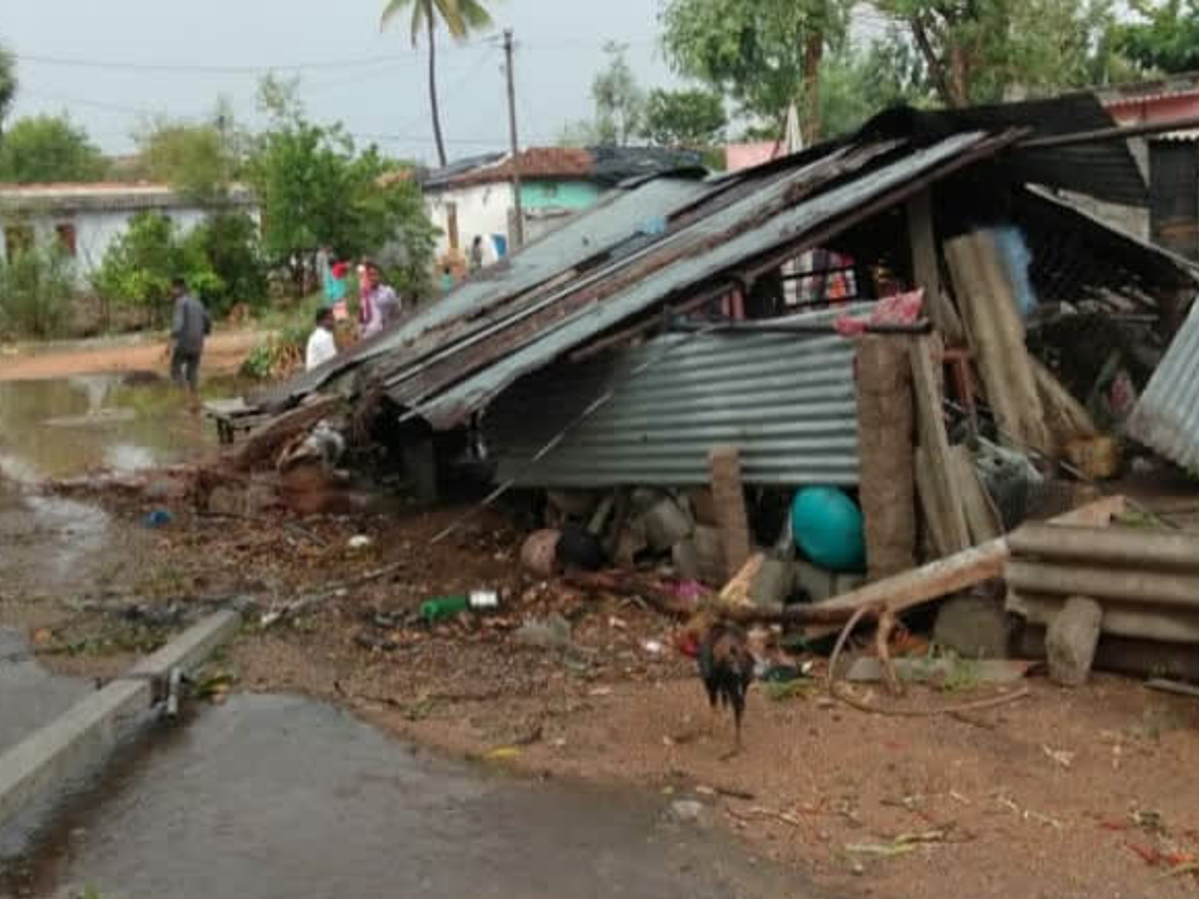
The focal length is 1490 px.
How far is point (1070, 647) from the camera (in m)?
6.30
